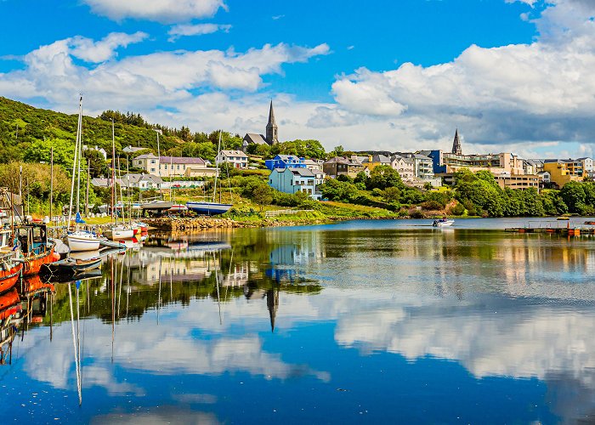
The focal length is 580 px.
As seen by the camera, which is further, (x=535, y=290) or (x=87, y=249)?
(x=87, y=249)

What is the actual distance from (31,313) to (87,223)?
50099 millimetres

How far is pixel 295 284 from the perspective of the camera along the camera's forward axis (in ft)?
108

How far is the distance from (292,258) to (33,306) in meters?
23.9

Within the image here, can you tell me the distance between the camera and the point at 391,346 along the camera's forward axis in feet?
62.1

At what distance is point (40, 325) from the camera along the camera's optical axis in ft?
73.5

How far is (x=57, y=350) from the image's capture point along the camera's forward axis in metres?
18.8

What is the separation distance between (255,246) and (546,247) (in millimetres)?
28590

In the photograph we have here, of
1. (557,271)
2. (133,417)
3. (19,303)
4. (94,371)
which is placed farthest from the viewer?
(557,271)

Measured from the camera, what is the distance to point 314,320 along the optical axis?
23.2 m

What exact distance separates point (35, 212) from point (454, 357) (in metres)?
65.8

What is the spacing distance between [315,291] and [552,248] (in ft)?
113

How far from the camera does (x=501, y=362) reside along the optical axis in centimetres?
1702

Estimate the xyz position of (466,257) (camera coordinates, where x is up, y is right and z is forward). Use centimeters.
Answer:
(-365, 1380, 4781)

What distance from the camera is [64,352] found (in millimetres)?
18547

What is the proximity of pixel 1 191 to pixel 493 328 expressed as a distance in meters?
31.3

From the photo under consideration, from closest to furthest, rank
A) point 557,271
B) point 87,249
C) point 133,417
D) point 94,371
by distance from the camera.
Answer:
point 133,417
point 94,371
point 557,271
point 87,249

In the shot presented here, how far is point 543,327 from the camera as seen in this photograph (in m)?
21.1

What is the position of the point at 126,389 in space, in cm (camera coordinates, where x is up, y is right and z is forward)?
(-455, -440, 1502)

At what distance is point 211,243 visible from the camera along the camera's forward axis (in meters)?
63.5

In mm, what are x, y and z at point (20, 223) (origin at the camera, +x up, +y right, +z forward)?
(-756, -19678, 41562)

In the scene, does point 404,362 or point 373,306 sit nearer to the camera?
point 404,362

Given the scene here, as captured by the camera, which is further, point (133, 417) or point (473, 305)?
point (473, 305)
